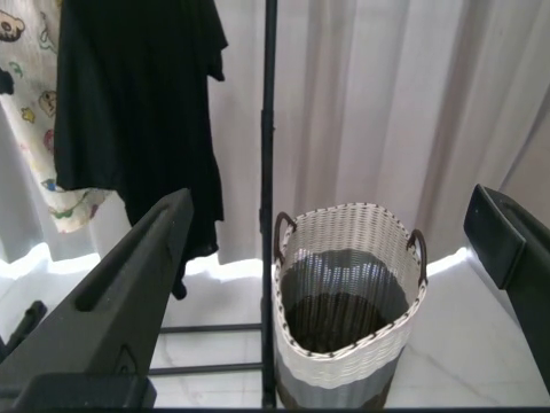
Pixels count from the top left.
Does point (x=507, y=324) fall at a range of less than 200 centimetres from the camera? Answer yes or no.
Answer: Yes.
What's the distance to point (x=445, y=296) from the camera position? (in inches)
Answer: Point (x=445, y=296) sits about 51.3 inches away.
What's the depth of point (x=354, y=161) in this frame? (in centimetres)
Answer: 128.5 centimetres.
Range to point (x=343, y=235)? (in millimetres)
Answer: The depth is 1048 millimetres.
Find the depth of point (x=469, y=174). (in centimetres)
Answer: 138.5 centimetres from the camera.
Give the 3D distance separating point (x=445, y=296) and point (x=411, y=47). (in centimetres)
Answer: roughly 86.8 centimetres
